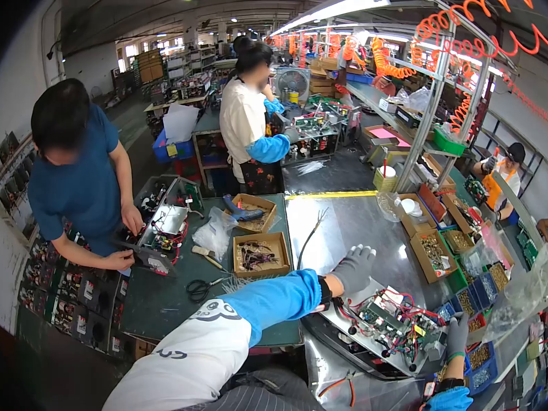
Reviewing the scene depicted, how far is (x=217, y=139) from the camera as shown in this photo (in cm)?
194.2

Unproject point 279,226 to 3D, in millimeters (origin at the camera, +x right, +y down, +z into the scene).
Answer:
(24, 96, 949)

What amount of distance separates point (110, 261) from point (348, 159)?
1.475m

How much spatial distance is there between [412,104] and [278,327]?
1577mm

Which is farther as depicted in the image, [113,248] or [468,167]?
[468,167]

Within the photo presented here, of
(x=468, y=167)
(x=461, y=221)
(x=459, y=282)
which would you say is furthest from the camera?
(x=468, y=167)

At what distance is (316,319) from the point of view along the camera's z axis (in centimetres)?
66.5

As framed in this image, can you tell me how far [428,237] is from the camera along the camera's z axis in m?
0.839

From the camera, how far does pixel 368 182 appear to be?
1211mm

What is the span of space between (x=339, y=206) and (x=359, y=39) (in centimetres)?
123.0

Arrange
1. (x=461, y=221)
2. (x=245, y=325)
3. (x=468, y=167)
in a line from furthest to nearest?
(x=468, y=167)
(x=461, y=221)
(x=245, y=325)

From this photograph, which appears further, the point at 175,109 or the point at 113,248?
the point at 175,109

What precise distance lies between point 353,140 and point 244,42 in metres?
1.058

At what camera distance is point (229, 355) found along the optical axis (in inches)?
8.58

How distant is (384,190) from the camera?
1.084 m

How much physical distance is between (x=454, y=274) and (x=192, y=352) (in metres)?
1.085

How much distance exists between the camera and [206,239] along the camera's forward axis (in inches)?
34.69

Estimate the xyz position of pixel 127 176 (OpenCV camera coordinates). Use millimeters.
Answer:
(-585, -114, 684)

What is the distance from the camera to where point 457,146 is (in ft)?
2.427

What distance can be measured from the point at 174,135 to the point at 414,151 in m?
2.019

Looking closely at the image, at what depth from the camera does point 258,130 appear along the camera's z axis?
3.113ft

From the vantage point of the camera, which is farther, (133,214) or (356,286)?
(133,214)

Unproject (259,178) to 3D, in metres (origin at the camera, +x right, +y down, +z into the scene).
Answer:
(-0.086, -0.157, 1.212)
